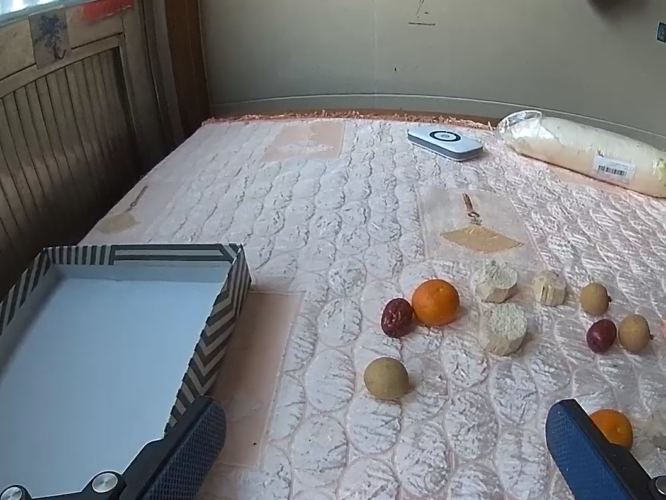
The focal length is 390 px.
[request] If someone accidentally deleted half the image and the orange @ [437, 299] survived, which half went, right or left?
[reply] Left.
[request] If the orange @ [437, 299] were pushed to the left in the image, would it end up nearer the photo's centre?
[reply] Yes.
